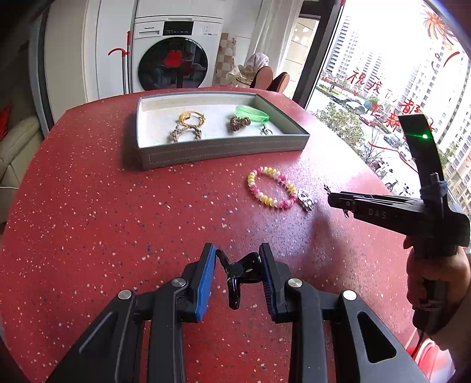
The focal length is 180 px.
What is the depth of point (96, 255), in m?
0.135
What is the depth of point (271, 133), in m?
0.326
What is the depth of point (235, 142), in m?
0.247
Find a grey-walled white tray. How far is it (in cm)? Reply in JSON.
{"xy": [159, 112], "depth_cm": 32.5}
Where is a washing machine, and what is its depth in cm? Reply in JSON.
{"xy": [162, 60], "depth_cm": 85.4}
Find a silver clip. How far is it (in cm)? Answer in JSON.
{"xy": [305, 200], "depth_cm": 23.3}
